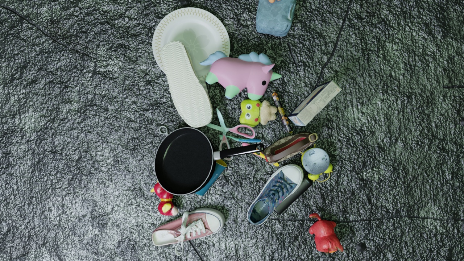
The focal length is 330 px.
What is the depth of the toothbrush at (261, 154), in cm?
105.9
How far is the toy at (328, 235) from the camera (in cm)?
101.5
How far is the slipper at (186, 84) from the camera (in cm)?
101.0
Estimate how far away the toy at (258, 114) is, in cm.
104.2
